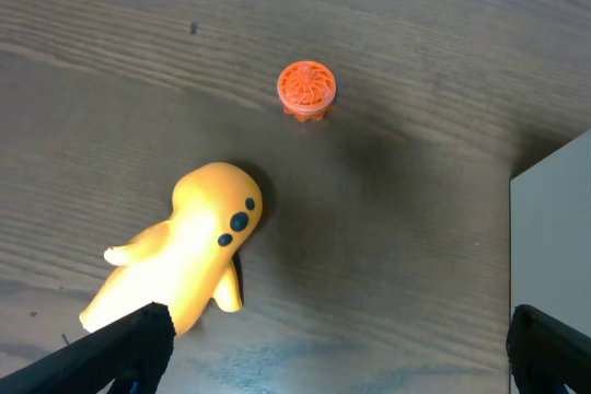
Since the yellow figure toy won't move, the small round orange ridged cap seen at (306, 87) must go to the left in the image to meet it.
The answer for where the yellow figure toy is vertically in the image relative to the small round orange ridged cap seen at (306, 87) is down.
